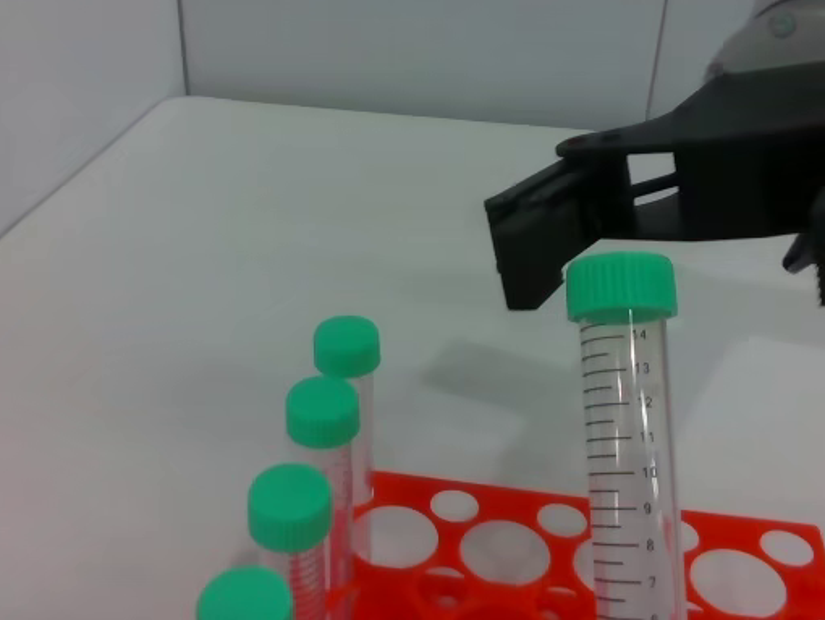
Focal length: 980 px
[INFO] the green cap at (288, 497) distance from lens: 9 inches
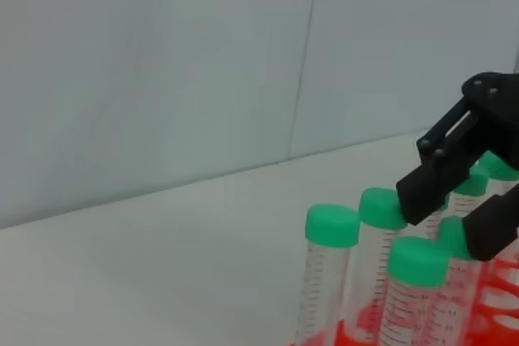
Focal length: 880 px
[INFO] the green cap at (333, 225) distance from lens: 13 inches
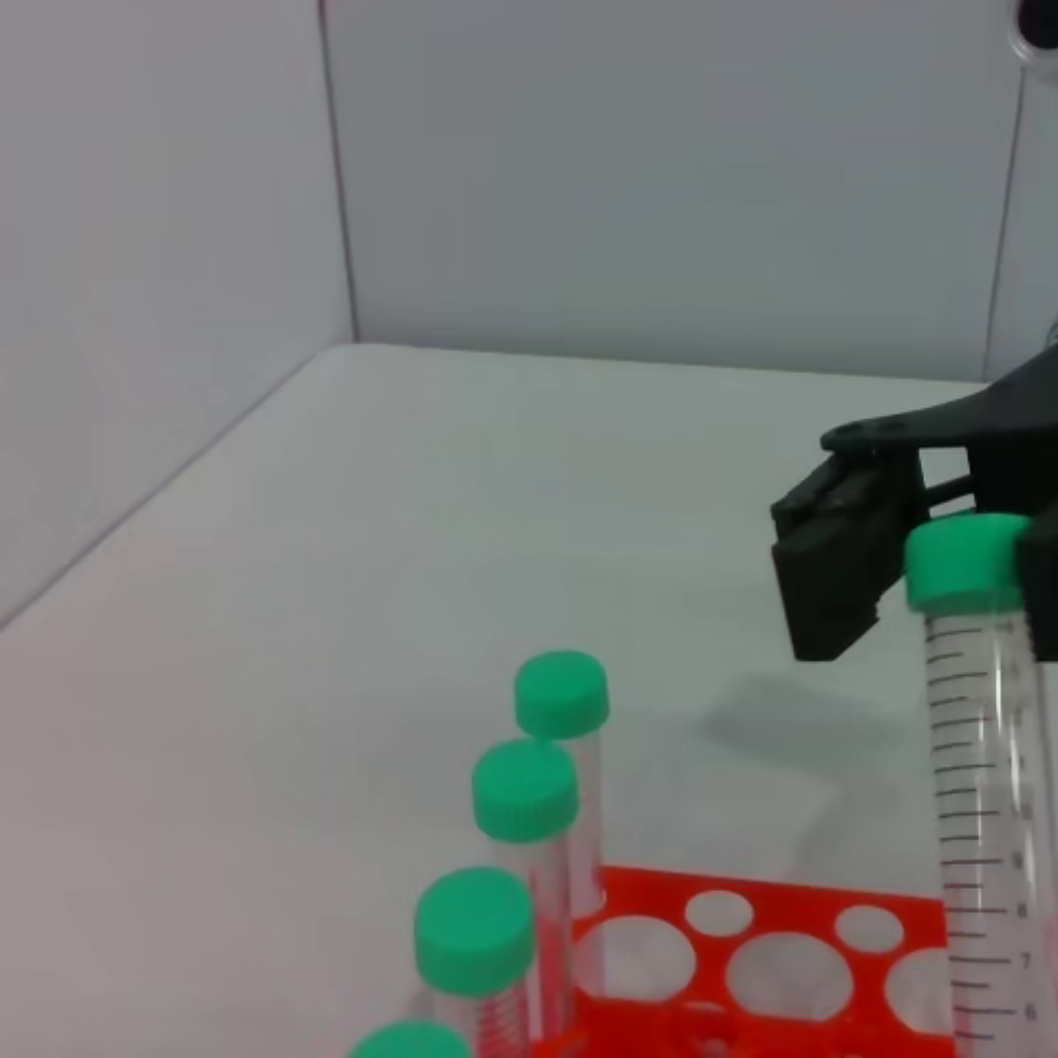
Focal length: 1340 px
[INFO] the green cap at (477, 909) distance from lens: 9 inches
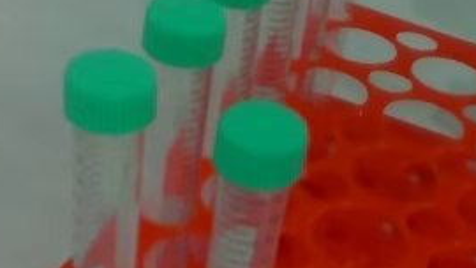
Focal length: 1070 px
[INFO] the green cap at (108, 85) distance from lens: 10 inches
